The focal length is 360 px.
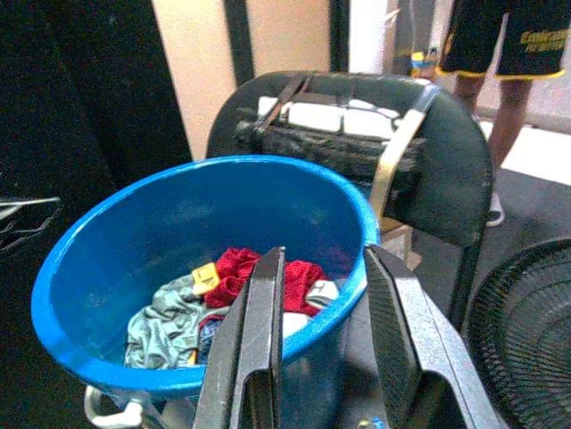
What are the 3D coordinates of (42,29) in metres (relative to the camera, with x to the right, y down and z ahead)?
(-0.264, -0.194, 0.386)

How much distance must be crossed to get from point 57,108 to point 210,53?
1.627ft

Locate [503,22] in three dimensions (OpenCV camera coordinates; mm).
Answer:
(604, -519, 995)

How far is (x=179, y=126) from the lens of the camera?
553 mm

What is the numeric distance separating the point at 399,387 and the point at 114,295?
0.409 m

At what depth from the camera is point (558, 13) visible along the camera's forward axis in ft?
3.014

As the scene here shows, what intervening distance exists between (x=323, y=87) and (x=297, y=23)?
0.552 m

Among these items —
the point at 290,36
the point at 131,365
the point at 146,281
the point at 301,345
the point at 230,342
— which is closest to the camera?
the point at 230,342

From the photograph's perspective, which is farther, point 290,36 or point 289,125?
point 290,36

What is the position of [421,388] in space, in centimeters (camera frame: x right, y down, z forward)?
(2.6, 3.4, 6.9)

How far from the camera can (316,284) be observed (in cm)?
44.8

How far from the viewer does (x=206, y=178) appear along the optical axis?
0.467 meters

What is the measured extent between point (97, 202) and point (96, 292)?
0.509 feet

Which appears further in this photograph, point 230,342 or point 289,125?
point 289,125

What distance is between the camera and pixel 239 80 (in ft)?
2.996

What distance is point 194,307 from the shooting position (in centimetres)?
45.0

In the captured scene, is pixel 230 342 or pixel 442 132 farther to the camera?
pixel 442 132

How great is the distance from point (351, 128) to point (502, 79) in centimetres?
88.6

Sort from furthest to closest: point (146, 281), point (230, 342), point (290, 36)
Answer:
point (290, 36), point (146, 281), point (230, 342)

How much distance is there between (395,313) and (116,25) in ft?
1.651

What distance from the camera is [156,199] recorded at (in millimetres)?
449

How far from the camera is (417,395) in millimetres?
70

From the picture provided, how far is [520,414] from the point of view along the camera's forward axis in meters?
0.449
